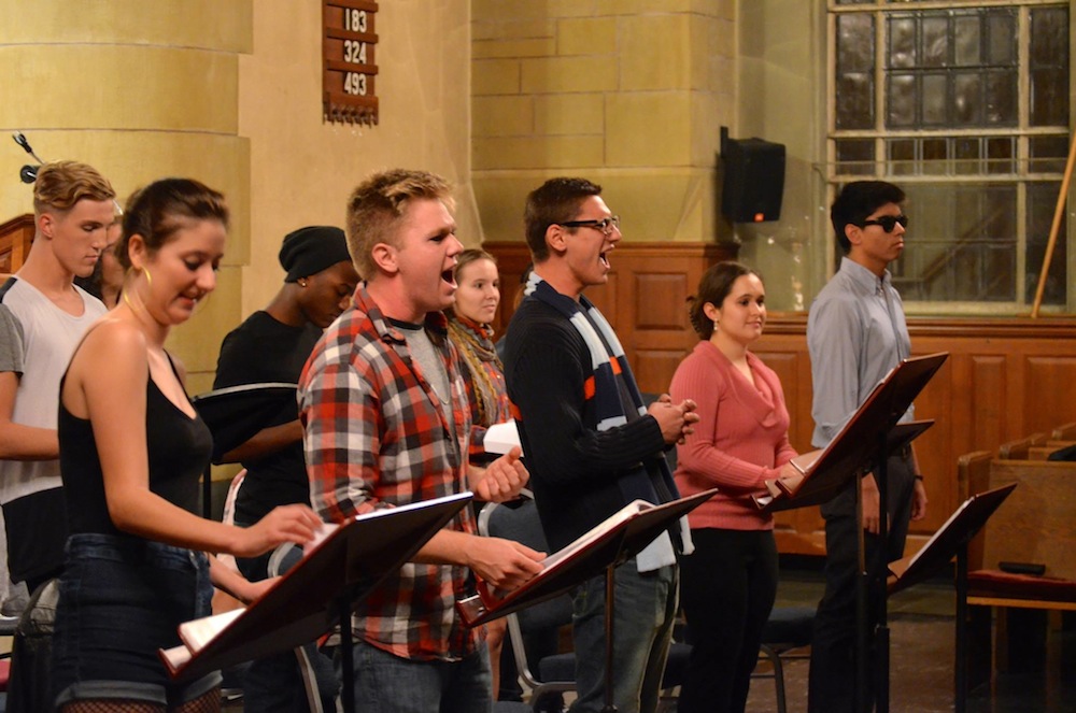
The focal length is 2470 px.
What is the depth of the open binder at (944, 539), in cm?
642.3
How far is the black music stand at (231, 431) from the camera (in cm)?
573.8
